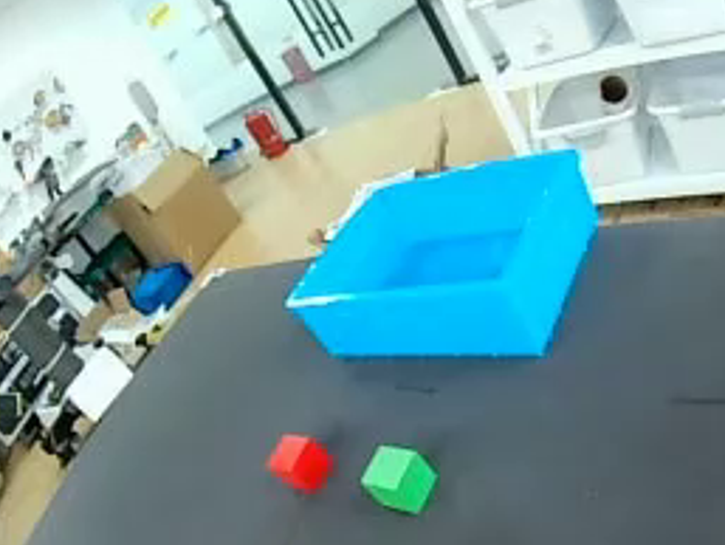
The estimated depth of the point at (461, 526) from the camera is 32.6 centimetres.
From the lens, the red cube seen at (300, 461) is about 42.1 centimetres away.
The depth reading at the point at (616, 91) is 138.0 centimetres.
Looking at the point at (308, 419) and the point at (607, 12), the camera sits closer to the point at (308, 419).
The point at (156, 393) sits 73.0 centimetres from the camera.
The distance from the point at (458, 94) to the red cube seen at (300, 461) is 326.1 centimetres.
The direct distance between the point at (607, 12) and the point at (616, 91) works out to 21.5 centimetres.
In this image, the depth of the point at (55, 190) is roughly 446.6 centimetres.
